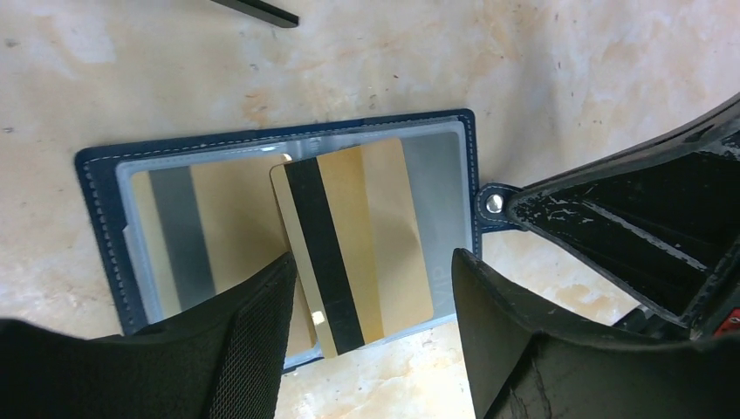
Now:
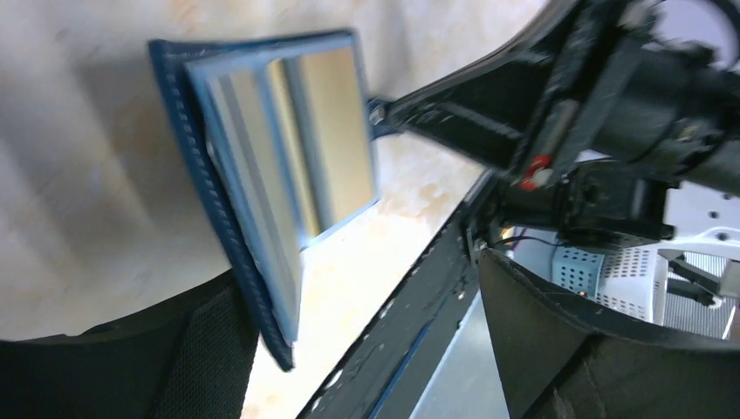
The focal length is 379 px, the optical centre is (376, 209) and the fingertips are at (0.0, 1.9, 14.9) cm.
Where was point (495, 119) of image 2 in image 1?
[661, 235]
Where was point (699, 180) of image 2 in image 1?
out of view
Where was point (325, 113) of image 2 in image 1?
[418, 200]
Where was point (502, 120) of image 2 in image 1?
[673, 239]
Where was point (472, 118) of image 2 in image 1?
[626, 226]
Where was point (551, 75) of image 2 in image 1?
out of view
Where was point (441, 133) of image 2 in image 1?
[578, 239]
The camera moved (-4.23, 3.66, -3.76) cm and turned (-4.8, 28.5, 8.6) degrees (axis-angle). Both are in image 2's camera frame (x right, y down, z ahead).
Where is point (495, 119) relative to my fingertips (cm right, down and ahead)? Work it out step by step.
Same point in image 1: (661, 235)
Lens distortion: small
Corrected for the turn = (661, 235) rotated by (4.8, -28.5, -8.6) degrees = (431, 179)
Shift in x = 431 - 495 = -64 px
Pixels from centre = 431 - 376 = 55 px
Depth = (focal length * move right - pixels from centre * move ahead) / shift = (379 * (-4.23) - 55 * (-3.76)) / (-64) = (-1603.17 - (-206.8)) / (-64) = -1396.37 / (-64) = 21.8 cm
Right of the camera = (x - centre x) * depth / focal length = (495 - 376) * 21.8 / 379 = 6.8 cm
Down from the camera = (y - centre y) * depth / focal length = (119 - 209) * 21.8 / 379 = -5.2 cm
Offset = (right, down, depth) - fingertips = (6.8, -5.2, 21.8) - (0.0, 1.9, 14.9) = (6.8, -7.1, 6.9) cm
Would closing now pinch that exact spot? no
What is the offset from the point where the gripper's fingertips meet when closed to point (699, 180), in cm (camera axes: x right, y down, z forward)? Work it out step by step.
Same point in image 1: out of view, so can't triangulate
Depth by eye: about 19.3 cm
Right of the camera: about 16.7 cm
Down from the camera: about -1.5 cm
Offset = (right, down, depth) - fingertips = (16.7, -1.5, 19.3) - (0.0, 1.9, 14.9) = (16.7, -3.4, 4.4) cm
Would closing now pinch that exact spot? no
